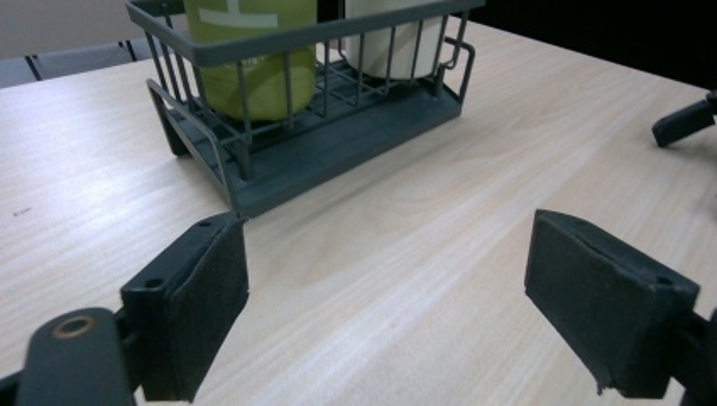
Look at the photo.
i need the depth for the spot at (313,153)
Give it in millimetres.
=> 251
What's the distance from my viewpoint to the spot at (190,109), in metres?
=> 0.226
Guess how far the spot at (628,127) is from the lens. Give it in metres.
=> 0.349
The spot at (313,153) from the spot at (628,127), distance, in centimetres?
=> 30.7
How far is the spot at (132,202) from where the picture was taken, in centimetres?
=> 22.9
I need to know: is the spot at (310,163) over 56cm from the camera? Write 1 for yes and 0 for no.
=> 0
